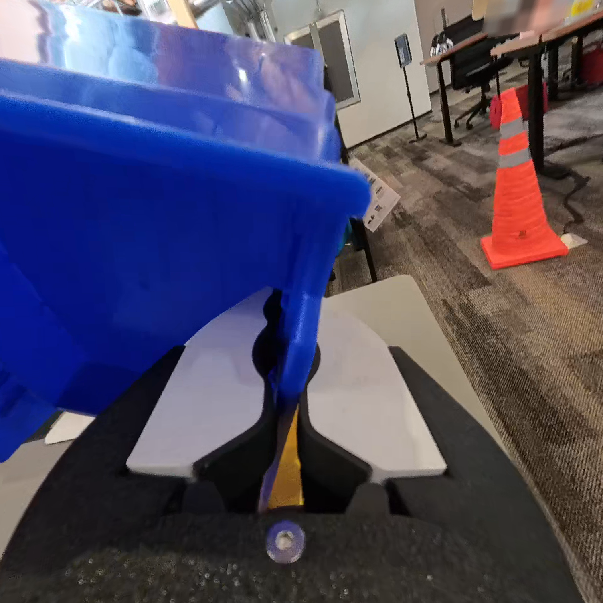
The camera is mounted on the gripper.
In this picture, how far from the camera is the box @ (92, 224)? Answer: around 162 mm
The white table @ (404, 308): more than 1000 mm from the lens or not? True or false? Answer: false
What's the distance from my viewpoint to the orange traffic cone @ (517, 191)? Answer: around 1462 mm
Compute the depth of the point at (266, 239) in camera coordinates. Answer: around 155 mm
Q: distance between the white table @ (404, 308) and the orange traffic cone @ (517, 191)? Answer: around 1348 mm
